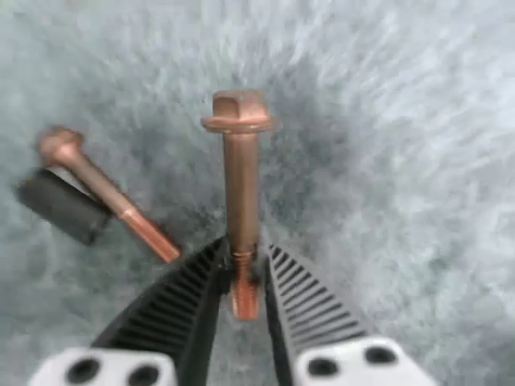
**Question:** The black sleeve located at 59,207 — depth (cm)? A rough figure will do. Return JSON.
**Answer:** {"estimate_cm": 16}

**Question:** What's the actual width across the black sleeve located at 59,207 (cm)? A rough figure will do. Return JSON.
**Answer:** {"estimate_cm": 2}

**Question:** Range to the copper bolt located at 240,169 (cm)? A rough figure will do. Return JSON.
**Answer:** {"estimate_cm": 11}

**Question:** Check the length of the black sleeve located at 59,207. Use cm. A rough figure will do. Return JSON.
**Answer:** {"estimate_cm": 4}

